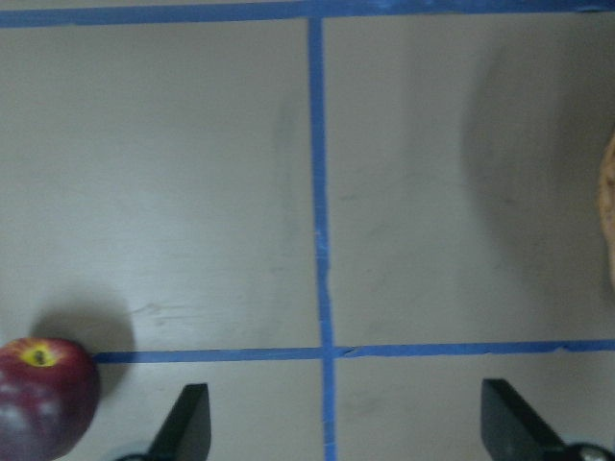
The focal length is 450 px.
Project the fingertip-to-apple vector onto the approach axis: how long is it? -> 132 millimeters
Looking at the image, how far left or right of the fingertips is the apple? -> Left: 186 millimeters
